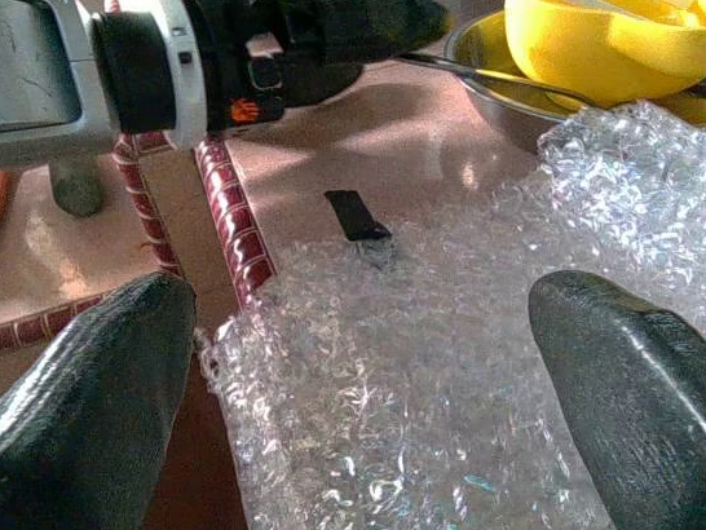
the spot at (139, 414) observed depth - 7.2 cm.
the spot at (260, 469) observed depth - 13.0 cm.
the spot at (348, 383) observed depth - 13.6 cm.
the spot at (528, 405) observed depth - 12.0 cm.
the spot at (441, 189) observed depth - 22.6 cm.
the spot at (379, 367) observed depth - 13.8 cm.
